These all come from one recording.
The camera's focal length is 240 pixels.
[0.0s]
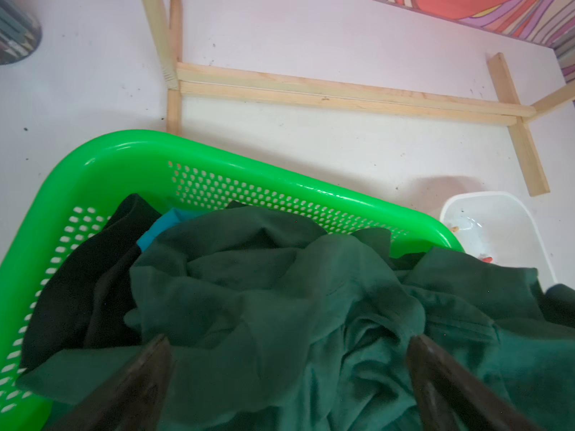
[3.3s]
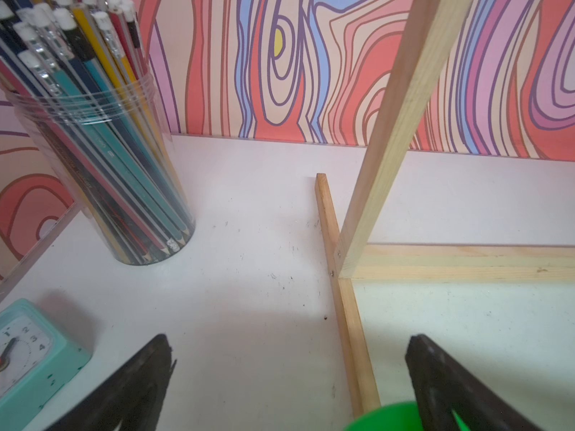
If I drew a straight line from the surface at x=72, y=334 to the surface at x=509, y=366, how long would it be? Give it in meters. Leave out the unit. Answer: 0.345
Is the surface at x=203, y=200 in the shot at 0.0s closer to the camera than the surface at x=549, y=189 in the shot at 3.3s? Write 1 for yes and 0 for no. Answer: 1
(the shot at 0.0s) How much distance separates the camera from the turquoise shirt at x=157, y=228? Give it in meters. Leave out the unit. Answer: 0.207
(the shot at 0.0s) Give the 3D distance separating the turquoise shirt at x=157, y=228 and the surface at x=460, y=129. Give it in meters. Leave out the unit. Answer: 0.497
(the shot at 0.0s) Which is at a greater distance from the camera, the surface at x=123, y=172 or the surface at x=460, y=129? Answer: surface at x=460, y=129
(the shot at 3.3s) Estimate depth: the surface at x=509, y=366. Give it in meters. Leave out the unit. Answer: 0.194
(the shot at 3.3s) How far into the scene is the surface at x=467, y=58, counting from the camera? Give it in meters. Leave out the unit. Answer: 0.366
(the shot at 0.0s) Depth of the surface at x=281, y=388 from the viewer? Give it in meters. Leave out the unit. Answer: 0.129
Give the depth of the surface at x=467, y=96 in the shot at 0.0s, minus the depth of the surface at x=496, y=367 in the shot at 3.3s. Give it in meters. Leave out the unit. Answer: 0.260
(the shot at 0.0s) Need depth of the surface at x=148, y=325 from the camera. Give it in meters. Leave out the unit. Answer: 0.138
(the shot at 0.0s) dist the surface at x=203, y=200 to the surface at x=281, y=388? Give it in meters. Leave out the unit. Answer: 0.178
